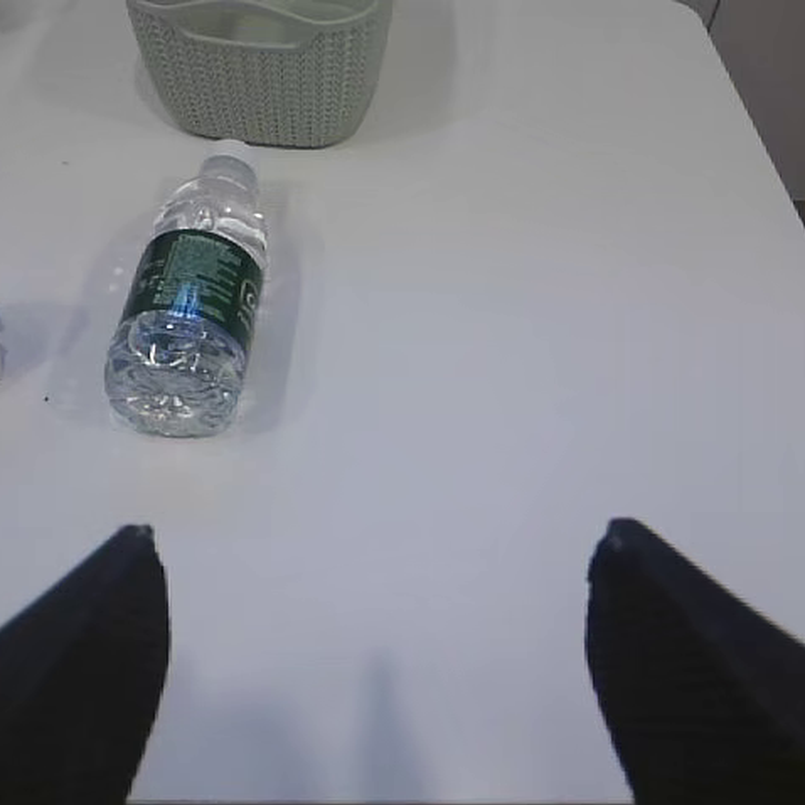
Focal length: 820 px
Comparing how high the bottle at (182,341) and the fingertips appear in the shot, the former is higher.
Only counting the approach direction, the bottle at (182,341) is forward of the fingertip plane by 23.1 centimetres.
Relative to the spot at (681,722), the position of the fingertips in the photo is higher.
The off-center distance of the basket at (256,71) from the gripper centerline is 5.9 centimetres to the left.
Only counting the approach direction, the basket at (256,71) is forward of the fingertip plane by 40.5 centimetres.
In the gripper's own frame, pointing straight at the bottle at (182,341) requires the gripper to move down.
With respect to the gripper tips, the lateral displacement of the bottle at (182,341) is 7.8 centimetres to the left.
